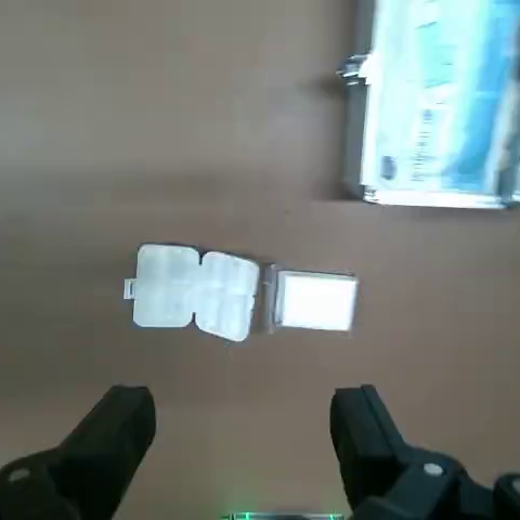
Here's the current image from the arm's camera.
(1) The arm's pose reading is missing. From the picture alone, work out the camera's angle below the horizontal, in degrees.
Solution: 75
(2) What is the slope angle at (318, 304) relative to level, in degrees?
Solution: 3
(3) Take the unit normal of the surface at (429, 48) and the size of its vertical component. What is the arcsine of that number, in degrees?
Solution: 80
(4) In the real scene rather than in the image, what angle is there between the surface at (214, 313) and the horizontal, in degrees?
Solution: 15
